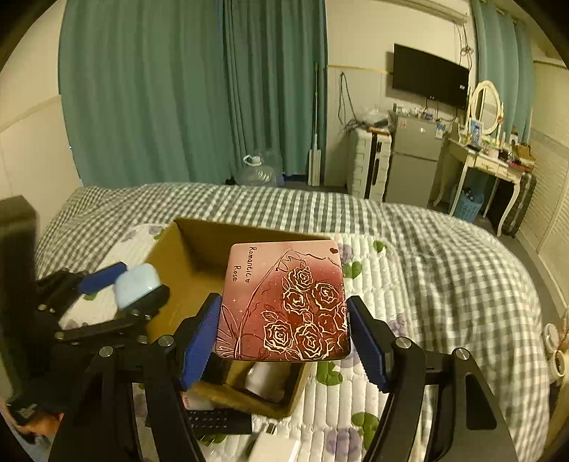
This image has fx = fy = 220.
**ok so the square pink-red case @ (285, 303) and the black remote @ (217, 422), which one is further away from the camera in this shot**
the black remote

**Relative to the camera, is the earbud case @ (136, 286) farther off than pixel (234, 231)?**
no

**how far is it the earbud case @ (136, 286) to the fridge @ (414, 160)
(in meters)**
1.80 metres

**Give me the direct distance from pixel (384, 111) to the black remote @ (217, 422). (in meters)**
1.98 metres

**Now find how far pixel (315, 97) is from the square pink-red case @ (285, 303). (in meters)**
2.11 metres

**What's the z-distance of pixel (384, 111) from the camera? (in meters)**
1.48 metres

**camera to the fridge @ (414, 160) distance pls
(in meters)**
1.43 metres

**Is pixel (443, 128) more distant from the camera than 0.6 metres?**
yes

